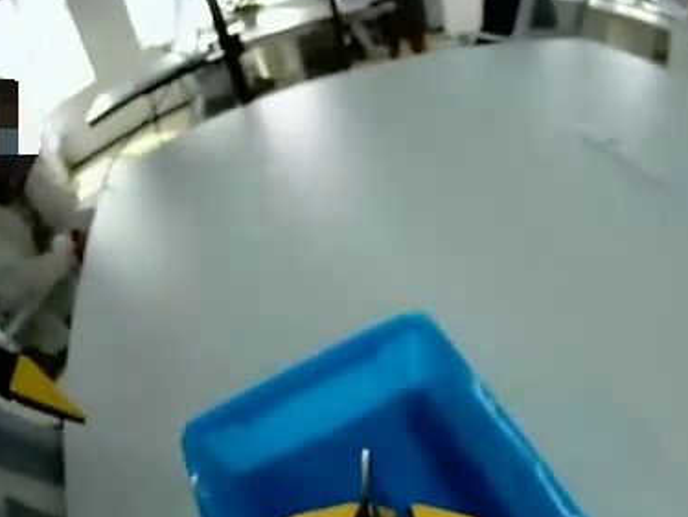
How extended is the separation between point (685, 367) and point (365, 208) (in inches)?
10.93

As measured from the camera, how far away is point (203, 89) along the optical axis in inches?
78.00

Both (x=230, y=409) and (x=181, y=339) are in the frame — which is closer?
(x=230, y=409)

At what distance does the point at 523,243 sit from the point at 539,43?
767 millimetres

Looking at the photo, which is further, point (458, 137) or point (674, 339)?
point (458, 137)

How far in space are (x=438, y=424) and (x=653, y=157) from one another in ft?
1.32

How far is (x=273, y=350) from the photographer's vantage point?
0.807 ft

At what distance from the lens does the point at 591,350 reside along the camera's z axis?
0.20m

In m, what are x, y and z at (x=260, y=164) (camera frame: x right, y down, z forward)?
(-0.100, -0.113, 0.451)

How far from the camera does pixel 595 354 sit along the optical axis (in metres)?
0.19

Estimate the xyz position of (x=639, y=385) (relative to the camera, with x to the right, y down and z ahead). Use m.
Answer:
(0.170, 0.068, 0.170)

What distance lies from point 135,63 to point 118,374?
4.00 m

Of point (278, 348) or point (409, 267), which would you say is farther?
point (409, 267)

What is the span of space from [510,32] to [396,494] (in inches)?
66.17

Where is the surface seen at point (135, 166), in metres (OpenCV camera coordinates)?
(-0.352, -0.165, 0.584)

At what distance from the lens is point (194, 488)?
0.13 m

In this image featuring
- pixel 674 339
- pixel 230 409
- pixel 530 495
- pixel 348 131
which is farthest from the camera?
pixel 348 131

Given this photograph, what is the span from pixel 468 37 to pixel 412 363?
1720mm

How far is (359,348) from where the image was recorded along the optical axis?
173 mm

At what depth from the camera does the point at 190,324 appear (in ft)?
0.92

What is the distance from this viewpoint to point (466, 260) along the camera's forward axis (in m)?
0.27

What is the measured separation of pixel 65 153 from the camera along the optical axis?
324.7cm

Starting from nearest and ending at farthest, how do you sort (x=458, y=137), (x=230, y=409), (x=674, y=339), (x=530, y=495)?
(x=530, y=495), (x=230, y=409), (x=674, y=339), (x=458, y=137)
